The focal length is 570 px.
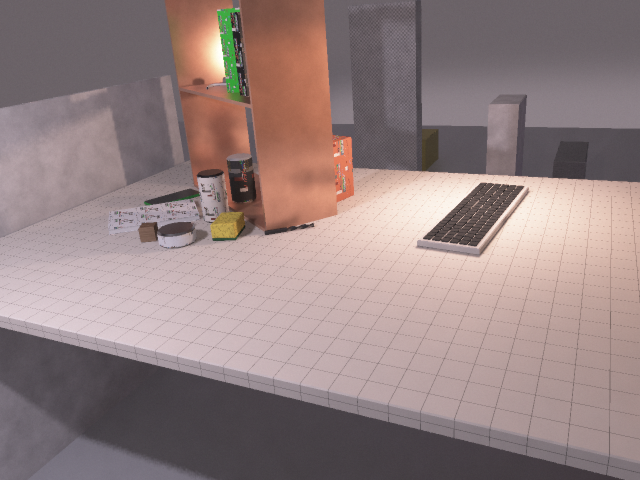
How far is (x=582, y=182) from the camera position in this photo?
1.502m

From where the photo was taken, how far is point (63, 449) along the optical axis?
172.2 centimetres

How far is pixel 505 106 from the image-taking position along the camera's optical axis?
2.274 meters

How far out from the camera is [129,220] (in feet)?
4.718

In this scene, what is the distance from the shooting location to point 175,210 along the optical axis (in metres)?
1.487

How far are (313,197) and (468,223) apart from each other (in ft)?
1.189

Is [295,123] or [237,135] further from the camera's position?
[237,135]

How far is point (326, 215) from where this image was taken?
4.559 ft

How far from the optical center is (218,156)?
1741mm

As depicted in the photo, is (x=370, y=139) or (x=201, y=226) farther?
(x=370, y=139)

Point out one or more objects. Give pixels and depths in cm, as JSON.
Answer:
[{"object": "can", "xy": [212, 193], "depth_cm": 138.2}, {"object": "block", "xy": [148, 232], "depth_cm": 131.6}]

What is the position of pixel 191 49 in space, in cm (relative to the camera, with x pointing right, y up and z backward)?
(-36.2, 53.6, -160.8)

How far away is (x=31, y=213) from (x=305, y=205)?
769 mm

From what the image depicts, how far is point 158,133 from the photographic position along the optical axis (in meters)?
1.959

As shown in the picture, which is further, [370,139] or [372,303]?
[370,139]

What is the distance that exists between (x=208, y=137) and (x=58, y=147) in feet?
1.364

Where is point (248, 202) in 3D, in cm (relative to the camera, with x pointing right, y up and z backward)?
(-19.0, 10.0, -151.7)

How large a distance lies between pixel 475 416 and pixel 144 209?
108.9 centimetres
